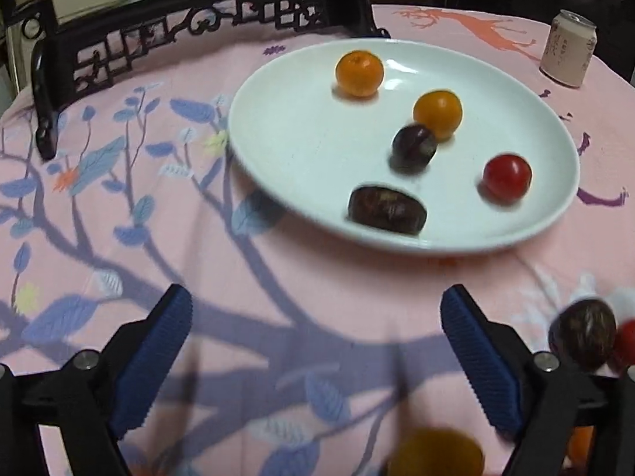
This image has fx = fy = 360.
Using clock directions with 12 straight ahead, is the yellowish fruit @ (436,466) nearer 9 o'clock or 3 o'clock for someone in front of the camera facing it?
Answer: 9 o'clock
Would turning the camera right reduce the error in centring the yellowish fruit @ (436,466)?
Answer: Yes
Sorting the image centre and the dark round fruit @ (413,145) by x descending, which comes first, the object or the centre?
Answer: The object
